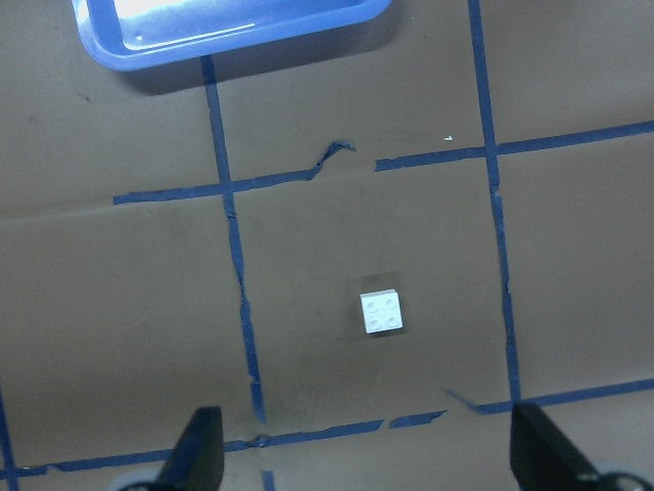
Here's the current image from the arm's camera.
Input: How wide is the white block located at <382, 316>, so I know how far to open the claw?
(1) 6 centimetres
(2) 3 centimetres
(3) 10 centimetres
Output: 2
